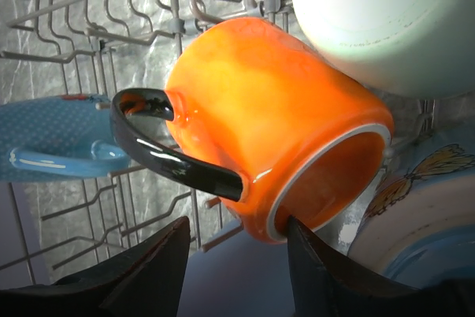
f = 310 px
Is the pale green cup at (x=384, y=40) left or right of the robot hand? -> right
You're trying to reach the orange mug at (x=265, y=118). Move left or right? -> right
